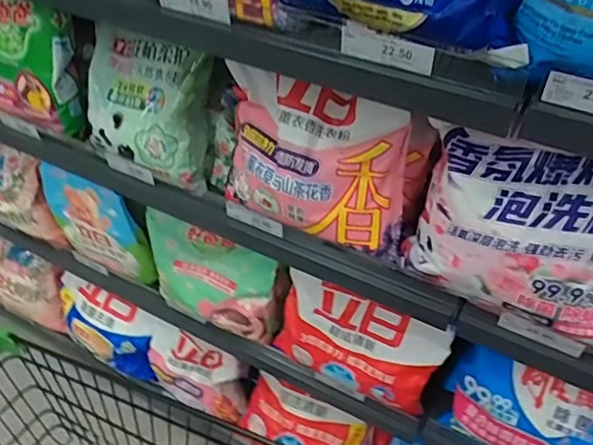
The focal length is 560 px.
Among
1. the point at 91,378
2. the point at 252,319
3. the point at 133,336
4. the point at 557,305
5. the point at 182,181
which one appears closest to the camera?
the point at 557,305

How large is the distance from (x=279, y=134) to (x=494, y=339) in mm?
391

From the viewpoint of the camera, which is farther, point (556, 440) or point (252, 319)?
point (252, 319)

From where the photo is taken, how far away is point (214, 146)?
95.4 cm

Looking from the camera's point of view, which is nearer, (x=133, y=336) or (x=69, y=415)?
(x=69, y=415)

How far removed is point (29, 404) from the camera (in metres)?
0.92

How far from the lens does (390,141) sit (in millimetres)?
709

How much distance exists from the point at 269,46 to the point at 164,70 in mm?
295

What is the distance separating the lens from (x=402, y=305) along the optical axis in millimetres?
798

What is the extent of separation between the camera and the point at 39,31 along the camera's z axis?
91.3 cm

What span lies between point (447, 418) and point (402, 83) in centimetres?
64.9

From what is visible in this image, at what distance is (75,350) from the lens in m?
1.59

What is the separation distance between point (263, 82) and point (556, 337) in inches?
19.61

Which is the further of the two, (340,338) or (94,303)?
(94,303)

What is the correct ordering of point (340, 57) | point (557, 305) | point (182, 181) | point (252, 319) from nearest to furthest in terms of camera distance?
point (340, 57) < point (557, 305) < point (182, 181) < point (252, 319)

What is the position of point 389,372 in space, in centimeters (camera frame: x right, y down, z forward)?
(15.6, 25.2, 95.1)

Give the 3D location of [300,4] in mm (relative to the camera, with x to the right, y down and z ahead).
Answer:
(4, -230, 597)

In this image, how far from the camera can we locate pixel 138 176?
3.121ft

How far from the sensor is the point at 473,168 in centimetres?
66.7

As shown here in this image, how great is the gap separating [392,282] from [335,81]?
1.028 ft

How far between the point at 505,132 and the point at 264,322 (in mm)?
638

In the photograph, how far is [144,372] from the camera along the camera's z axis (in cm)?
140.6

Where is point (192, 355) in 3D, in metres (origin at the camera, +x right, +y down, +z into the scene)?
(-0.242, 0.309, 1.308)
